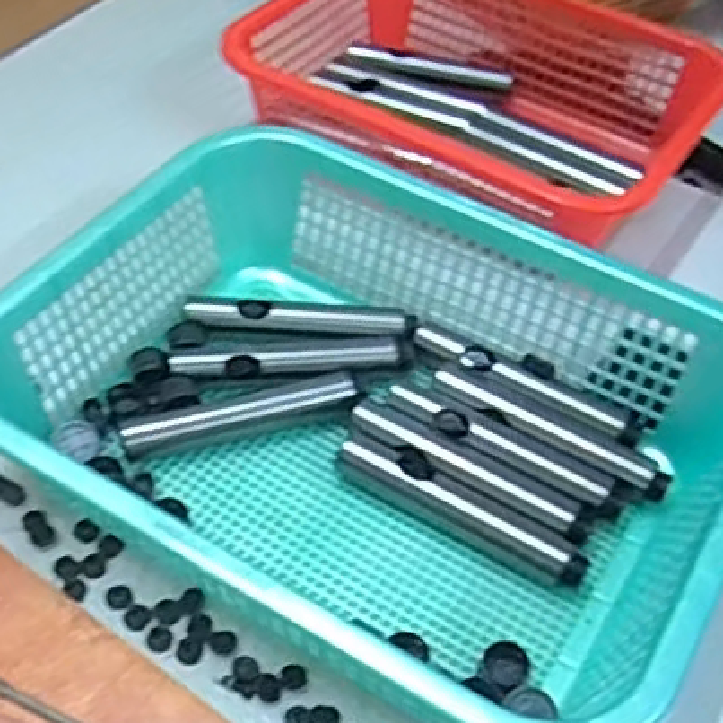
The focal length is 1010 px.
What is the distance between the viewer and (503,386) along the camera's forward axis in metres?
0.626

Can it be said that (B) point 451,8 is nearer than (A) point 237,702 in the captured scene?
No

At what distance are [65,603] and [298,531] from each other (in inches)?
5.19

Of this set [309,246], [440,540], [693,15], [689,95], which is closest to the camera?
[440,540]

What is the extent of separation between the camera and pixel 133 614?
1.719 ft

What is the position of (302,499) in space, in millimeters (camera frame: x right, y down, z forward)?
(-34, 79, 575)

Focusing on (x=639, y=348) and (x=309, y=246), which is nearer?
(x=639, y=348)

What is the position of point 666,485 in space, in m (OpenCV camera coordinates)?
(0.174, 0.071, 0.582)

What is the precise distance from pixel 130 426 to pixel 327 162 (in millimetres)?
207

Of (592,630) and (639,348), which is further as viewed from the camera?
(639,348)

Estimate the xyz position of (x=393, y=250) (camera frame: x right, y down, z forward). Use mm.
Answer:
(20, -71, 657)

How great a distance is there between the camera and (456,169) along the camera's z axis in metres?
0.701

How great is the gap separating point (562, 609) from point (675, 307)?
182mm

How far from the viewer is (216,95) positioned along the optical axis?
829mm

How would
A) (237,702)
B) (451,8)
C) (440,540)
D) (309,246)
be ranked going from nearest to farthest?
(237,702), (440,540), (309,246), (451,8)

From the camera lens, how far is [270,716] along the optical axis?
0.491 meters

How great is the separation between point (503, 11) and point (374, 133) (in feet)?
0.713

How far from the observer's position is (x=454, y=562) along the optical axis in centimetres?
55.3

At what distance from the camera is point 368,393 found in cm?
61.3

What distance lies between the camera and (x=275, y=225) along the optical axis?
2.238ft

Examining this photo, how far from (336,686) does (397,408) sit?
0.572 feet

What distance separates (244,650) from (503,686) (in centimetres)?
13.2

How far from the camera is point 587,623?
0.533 metres
